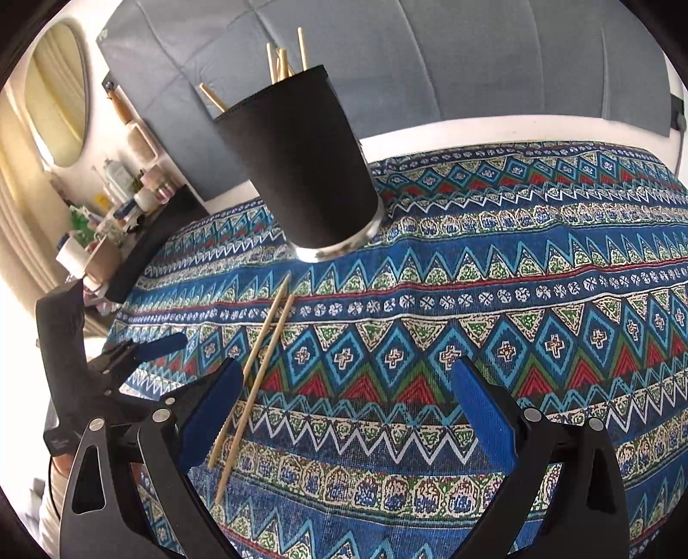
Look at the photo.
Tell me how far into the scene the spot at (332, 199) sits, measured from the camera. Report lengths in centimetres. 21.6 centimetres.
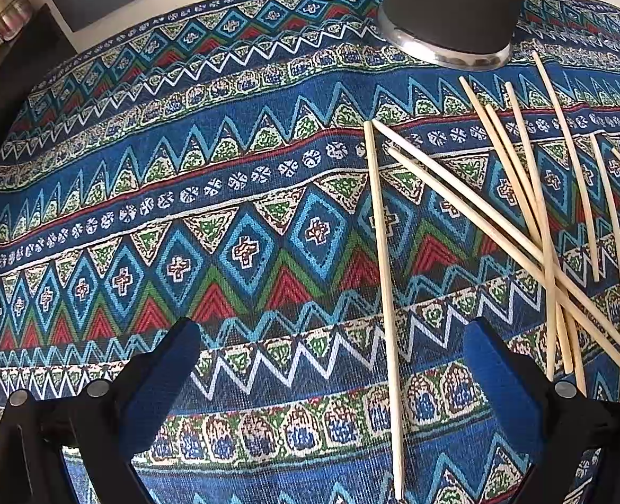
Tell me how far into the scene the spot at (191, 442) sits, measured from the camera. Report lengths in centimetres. 13.1 centimetres.
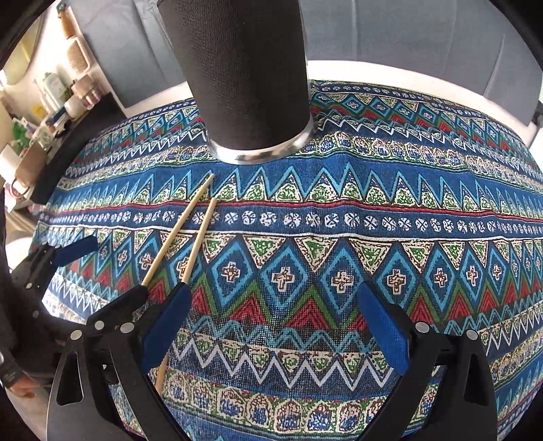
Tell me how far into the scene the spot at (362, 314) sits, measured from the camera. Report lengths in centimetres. 10.0 centimetres.
